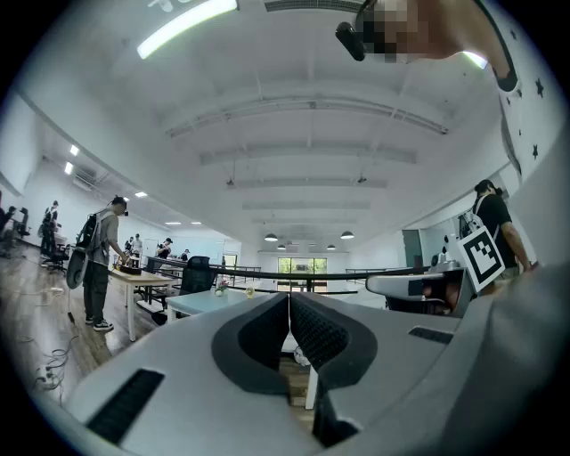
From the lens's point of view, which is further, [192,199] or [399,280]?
[192,199]

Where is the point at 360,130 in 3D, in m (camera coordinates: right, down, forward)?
(1.460, -1.879, 2.096)

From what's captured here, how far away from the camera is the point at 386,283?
0.138 meters

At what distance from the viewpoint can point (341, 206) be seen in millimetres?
5017

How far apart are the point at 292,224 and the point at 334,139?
15.556 feet

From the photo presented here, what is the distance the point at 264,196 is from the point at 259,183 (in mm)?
801

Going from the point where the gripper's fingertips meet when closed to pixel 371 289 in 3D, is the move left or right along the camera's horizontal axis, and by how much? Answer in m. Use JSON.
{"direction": "right", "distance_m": 0.107}

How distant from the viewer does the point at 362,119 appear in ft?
6.111

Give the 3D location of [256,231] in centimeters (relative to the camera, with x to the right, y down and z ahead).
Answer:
(-155.3, 23.3, 708.5)

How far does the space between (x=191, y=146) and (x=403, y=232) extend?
6.634m

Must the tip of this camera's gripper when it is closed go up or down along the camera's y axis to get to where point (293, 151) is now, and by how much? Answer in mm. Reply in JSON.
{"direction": "up", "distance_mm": 1683}

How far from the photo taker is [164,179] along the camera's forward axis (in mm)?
2079

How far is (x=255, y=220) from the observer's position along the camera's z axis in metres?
6.320

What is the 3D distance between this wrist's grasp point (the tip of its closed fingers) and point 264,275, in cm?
159.6

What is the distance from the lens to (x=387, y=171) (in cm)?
309.2

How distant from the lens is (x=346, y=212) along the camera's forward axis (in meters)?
5.389

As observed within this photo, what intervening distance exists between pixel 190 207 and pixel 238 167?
5.359ft

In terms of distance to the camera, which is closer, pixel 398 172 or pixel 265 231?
pixel 398 172

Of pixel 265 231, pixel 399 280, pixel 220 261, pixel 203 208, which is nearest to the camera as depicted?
pixel 399 280

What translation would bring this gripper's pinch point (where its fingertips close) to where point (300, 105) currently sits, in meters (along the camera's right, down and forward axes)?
(0.228, -1.916, 1.539)

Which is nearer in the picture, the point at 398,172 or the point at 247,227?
the point at 398,172

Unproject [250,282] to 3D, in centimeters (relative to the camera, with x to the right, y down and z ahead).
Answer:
(-180.3, 293.9, 664.4)

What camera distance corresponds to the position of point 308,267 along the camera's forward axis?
6.689 metres

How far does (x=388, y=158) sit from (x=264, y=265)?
6.733 metres

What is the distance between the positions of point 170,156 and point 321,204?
489.9 centimetres

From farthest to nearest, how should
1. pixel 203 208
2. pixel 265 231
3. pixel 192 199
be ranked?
1. pixel 265 231
2. pixel 203 208
3. pixel 192 199

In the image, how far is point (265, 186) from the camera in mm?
4100
